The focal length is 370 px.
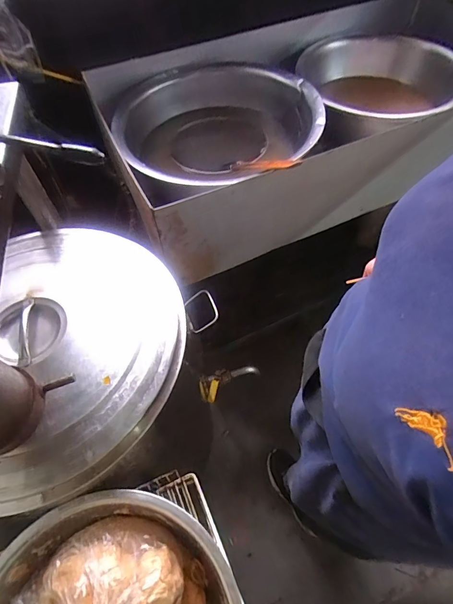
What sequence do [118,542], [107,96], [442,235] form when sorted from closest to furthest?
[442,235] < [118,542] < [107,96]

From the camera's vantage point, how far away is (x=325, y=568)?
3.563ft

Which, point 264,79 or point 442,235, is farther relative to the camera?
point 264,79

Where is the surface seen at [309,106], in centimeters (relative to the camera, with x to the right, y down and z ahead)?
(23.1, -54.1, 101.4)

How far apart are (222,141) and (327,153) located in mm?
516

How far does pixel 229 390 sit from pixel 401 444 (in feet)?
3.713

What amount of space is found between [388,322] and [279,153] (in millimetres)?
919

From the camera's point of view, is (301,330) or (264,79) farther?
(301,330)

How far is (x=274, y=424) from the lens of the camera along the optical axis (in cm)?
133.2

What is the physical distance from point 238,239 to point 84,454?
55.8 cm

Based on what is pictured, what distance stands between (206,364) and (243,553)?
595 millimetres

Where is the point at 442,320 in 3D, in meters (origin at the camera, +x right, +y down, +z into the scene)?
(0.135, 0.012, 0.228)

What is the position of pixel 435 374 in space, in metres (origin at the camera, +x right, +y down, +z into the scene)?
(0.124, 0.043, 0.216)

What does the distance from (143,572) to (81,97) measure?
3.577 feet

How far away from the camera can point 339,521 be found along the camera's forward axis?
44.0 centimetres

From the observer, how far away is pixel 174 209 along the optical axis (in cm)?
72.2

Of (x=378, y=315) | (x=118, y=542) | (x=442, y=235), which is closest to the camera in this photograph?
(x=442, y=235)

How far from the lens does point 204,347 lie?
4.286 ft

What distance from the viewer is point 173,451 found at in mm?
1225

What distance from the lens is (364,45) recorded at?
1.185 metres

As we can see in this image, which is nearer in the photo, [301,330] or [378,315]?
[378,315]

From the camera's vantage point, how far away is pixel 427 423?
0.210m

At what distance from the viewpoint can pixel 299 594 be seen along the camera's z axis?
3.495 ft
